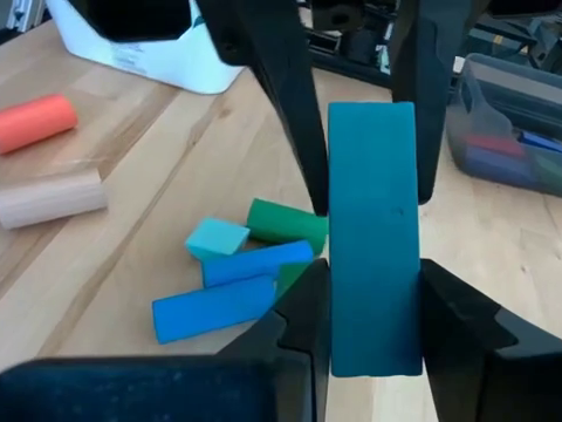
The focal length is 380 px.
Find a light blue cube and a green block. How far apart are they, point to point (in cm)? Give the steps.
Light blue cube: at (218, 238), depth ≈ 27.0 cm
Green block: at (280, 224), depth ≈ 28.2 cm
Difference across the image ≈ 4.4 cm
Depth difference = 28.2 - 27.0 = 1.2 cm
Distance = sqrt(difference across the image^2 + depth difference^2) = sqrt(4.4^2 + 1.2^2) = 4.6 cm
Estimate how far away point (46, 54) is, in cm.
39.2
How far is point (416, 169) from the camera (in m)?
0.103
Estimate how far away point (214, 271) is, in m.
0.248
